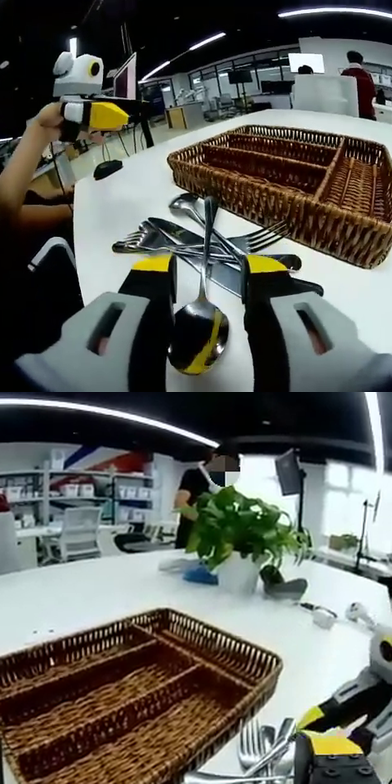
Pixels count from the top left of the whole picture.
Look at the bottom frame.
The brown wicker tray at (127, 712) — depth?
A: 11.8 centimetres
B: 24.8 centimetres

B

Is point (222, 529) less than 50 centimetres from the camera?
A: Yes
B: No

B

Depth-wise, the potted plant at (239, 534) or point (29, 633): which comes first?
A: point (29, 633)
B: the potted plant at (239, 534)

A

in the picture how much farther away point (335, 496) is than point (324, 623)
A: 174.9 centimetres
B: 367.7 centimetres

B

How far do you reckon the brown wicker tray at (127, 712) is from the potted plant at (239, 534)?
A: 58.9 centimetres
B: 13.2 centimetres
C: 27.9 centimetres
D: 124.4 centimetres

A

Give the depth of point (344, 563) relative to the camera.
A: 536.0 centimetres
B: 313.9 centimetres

B

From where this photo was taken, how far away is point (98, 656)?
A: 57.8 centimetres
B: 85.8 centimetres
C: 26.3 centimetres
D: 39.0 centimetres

D

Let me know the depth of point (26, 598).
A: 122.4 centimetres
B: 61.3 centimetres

B

